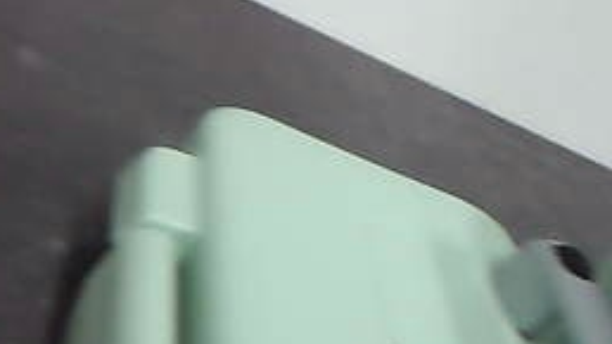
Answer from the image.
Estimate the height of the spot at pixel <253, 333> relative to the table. Its height is 88 millimeters.
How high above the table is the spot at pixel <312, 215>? It's 89 millimeters up.
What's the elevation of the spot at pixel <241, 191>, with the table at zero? It's 88 millimeters up.
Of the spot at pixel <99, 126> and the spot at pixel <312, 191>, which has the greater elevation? It's the spot at pixel <312, 191>.
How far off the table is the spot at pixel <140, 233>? Its height is 72 millimeters.
